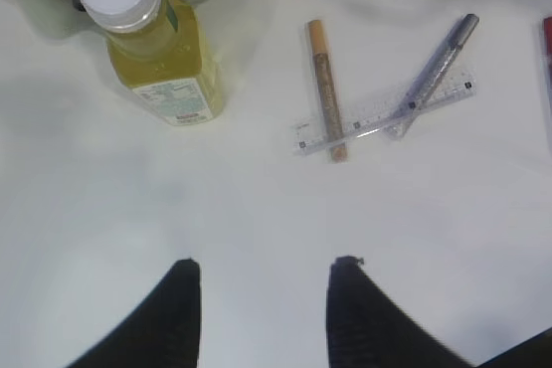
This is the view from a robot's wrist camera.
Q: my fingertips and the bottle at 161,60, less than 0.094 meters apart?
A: No
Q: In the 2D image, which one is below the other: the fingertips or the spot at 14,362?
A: The spot at 14,362
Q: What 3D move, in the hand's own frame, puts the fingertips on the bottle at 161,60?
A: 0.061 meters to the left / 0.024 meters up / 0.204 meters forward
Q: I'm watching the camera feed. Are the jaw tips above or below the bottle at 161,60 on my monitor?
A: Below
